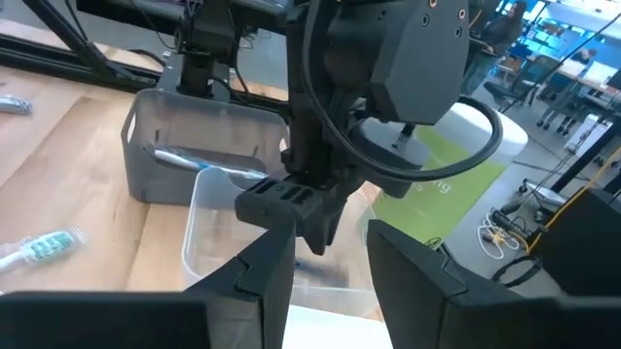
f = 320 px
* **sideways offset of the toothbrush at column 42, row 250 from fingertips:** Left by 24.9 cm
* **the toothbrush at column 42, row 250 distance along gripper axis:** 14.1 cm
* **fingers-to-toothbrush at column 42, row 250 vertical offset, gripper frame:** Down by 10.4 cm
